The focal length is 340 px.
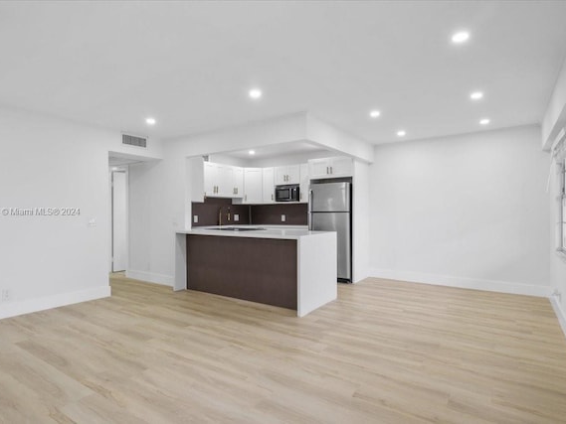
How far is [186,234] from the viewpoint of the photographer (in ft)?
18.9

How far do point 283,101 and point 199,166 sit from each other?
2.62 metres

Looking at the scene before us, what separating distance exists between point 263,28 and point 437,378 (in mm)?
3004

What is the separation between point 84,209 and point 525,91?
6.05 m

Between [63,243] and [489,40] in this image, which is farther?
[63,243]

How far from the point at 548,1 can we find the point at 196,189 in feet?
16.9

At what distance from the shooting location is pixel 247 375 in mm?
2687

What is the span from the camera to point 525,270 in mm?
5458

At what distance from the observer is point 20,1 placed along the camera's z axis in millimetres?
2116

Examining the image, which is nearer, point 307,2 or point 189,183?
point 307,2

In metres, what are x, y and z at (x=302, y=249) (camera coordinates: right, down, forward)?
(0.25, 0.48, 4.27)

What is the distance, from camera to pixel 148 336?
3.54 m

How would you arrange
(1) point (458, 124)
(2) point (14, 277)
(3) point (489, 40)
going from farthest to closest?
(1) point (458, 124) → (2) point (14, 277) → (3) point (489, 40)

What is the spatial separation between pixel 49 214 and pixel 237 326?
314 cm

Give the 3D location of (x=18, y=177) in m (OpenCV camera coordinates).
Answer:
(-3.50, -0.46, 4.32)

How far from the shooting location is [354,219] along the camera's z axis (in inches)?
248

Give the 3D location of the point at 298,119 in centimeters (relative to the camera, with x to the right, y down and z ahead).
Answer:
(21, -125, 456)

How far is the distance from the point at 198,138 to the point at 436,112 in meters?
3.69

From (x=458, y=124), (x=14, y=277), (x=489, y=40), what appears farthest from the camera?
(x=458, y=124)

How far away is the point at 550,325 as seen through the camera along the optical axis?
3.98 meters

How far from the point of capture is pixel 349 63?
309 centimetres

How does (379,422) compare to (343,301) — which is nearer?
(379,422)

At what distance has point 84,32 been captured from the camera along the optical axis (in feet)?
8.18
